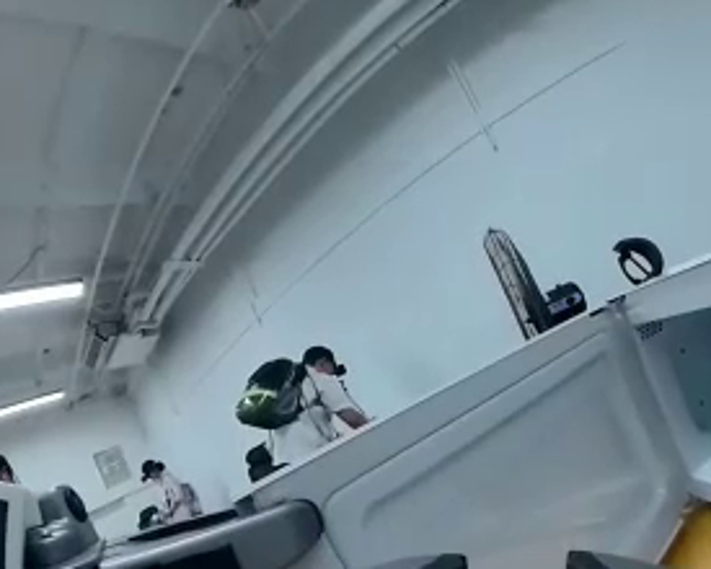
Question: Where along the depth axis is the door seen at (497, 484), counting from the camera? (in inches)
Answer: 8.7 inches

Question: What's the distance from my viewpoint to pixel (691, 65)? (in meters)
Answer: 1.287 meters

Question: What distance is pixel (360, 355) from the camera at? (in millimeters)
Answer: 2824 millimeters

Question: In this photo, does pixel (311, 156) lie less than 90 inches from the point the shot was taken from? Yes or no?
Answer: no

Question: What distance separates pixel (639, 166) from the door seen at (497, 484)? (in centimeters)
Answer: 188.9 centimeters

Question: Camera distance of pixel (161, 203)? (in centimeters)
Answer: 351.6 centimeters

